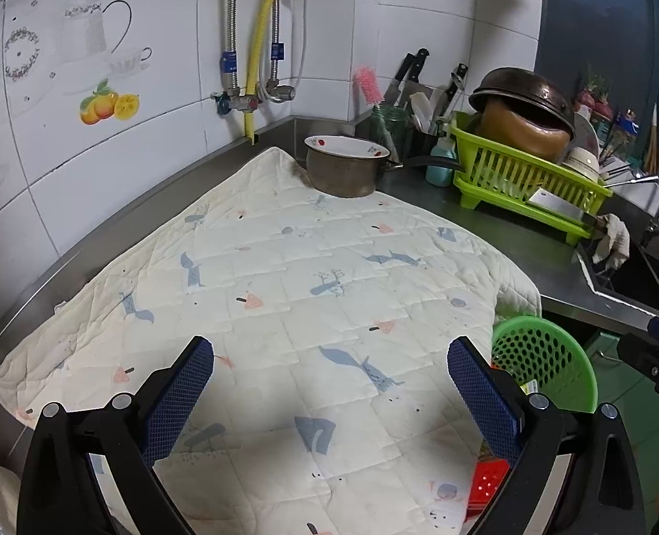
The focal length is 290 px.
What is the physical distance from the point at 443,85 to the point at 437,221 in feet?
1.574

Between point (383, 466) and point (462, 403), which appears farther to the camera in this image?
point (462, 403)

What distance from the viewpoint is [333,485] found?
21.9 centimetres

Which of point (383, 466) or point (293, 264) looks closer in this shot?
point (383, 466)

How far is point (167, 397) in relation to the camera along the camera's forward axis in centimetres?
7.5

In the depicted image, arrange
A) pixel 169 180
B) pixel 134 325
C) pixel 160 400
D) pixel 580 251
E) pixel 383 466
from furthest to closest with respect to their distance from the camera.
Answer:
pixel 580 251, pixel 169 180, pixel 134 325, pixel 383 466, pixel 160 400

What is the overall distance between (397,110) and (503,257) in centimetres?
44.7

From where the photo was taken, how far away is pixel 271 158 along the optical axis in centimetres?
63.2

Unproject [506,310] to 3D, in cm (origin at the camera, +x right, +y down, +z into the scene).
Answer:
(32.5, 8.2, 46.3)

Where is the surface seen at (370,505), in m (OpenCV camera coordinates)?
(0.037, 0.222, 0.203)

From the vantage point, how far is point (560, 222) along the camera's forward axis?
0.506 meters

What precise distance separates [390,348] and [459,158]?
456 mm

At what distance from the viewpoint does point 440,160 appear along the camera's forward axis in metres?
0.557

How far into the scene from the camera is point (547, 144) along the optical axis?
0.434 meters

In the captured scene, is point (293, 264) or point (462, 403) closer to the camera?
point (462, 403)

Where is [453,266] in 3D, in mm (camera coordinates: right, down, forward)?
(202, 0, 449)

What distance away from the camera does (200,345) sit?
4.02 inches

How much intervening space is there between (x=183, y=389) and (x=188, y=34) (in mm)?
506

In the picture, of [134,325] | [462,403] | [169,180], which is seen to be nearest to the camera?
[462,403]

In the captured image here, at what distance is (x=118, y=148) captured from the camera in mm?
306

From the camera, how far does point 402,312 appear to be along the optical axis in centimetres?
37.9

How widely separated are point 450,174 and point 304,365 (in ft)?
1.932

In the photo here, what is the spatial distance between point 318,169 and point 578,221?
2.004ft
